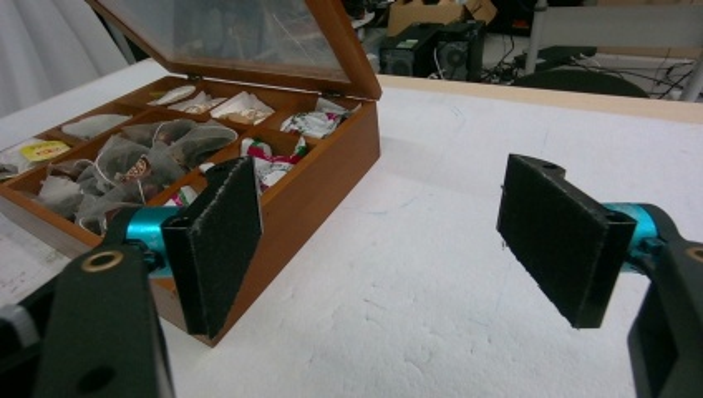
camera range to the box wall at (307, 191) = 8.9 in
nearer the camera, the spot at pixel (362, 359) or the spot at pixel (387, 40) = the spot at pixel (362, 359)
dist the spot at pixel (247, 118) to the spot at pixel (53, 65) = 67.2 in
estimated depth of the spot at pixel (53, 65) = 57.9 in
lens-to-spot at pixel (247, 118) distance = 11.5 in
